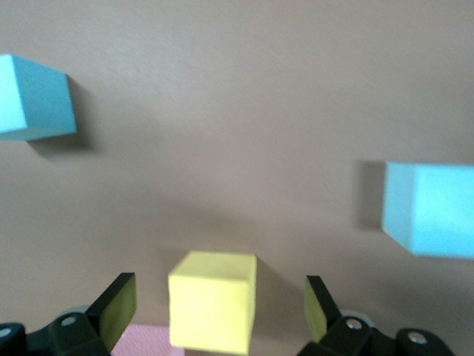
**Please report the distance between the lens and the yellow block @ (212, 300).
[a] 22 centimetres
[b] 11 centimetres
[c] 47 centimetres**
a

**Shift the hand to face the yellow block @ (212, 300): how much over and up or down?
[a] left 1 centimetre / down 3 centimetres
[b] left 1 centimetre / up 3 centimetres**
a

